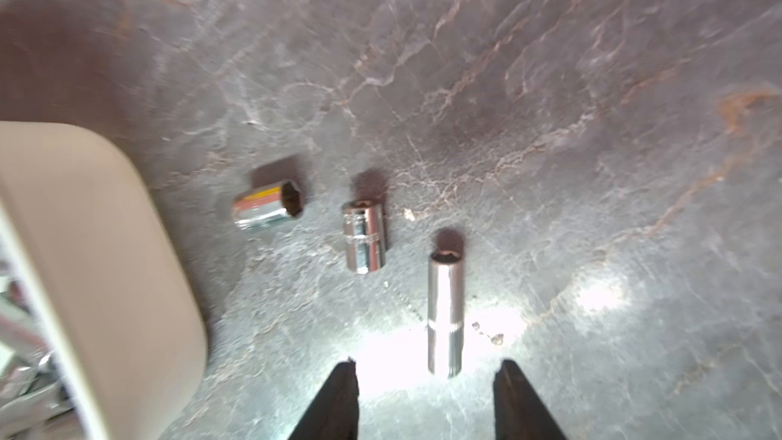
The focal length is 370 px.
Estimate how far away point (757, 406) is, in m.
0.147
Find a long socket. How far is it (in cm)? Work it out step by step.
Location: (445, 313)
Endpoints: (444, 374), (447, 250)
Size in the image = √((447 − 444)² + (374 − 250)²) = 124 px
Real size ≈ 4.9 cm
Distance = focal length × real size / size in the image = 370 × 4.9 / 124 = 14.6 cm
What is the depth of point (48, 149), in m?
0.145
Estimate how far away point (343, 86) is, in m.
0.157
